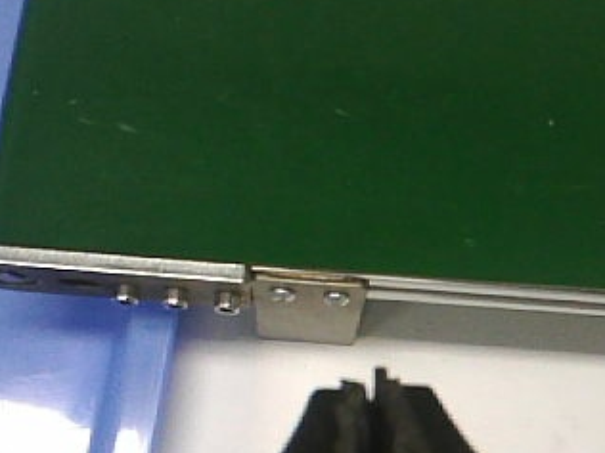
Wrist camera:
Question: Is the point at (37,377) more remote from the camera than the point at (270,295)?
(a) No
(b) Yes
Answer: (b)

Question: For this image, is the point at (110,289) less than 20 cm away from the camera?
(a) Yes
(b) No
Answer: (b)

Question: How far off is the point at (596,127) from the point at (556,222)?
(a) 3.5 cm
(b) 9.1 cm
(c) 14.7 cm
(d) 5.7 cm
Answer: (a)

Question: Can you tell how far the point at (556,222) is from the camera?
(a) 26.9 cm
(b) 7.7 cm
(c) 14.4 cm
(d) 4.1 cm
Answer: (a)

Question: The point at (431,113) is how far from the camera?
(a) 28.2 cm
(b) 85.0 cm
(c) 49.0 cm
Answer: (a)

